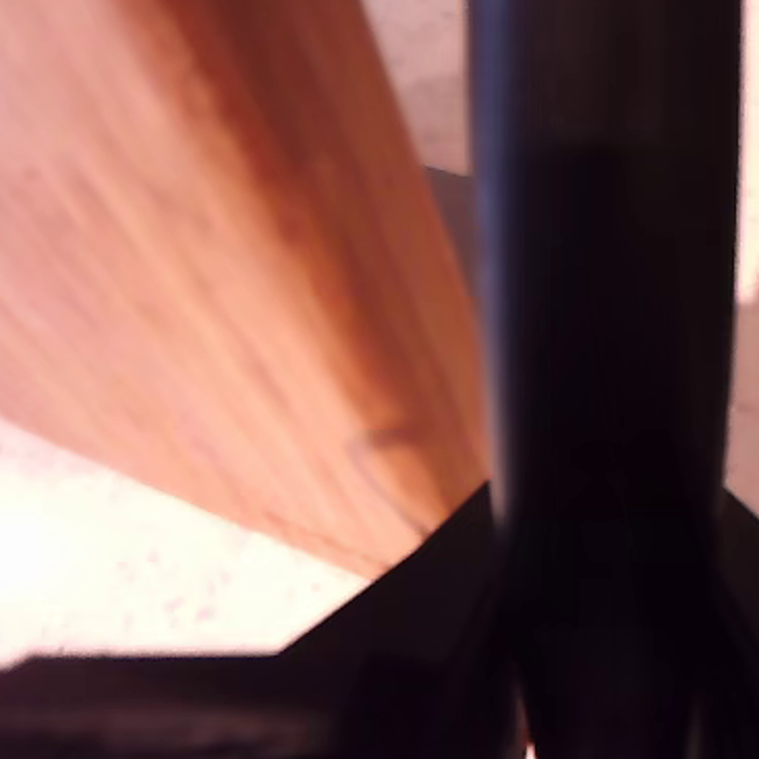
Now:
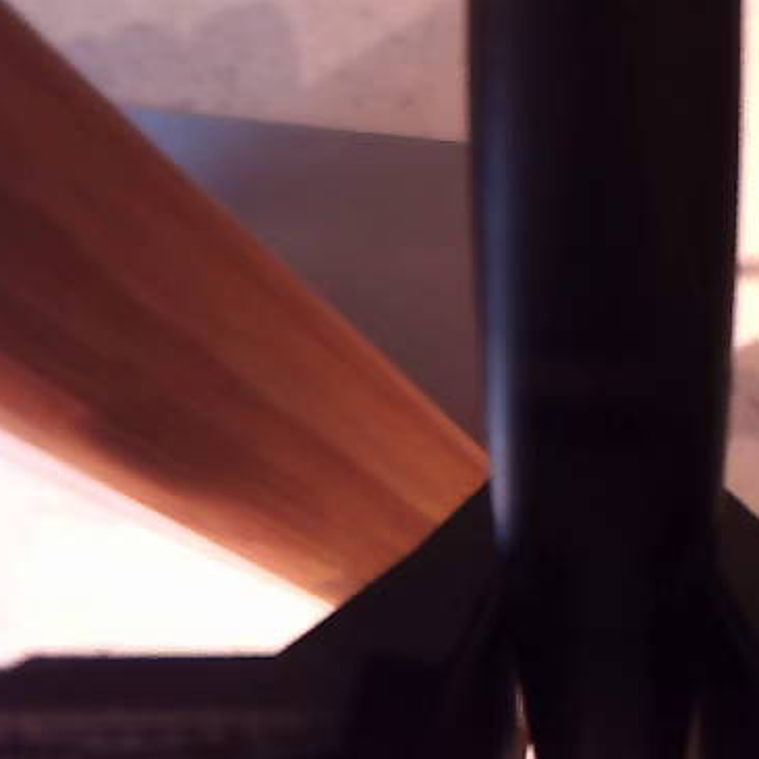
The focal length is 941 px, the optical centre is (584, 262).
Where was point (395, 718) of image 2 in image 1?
on the gripper
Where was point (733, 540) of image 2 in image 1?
on the gripper
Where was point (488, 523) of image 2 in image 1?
on the gripper
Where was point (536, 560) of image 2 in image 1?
on the gripper
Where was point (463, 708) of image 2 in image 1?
on the gripper
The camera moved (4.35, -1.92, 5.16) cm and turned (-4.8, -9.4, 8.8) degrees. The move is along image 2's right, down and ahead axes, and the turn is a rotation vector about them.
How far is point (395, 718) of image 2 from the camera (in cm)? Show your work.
Same point in image 1: it moves with the camera, so can't triangulate
Estimated depth ≈ 6.2 cm
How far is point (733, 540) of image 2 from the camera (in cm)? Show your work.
Same point in image 1: it moves with the camera, so can't triangulate
Estimated depth ≈ 9.8 cm
